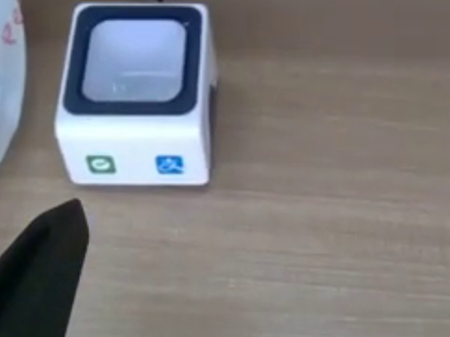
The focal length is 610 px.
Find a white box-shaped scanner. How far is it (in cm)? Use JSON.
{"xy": [134, 121], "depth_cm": 38.3}
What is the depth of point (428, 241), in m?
0.41
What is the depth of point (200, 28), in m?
0.41
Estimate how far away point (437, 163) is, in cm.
44.6
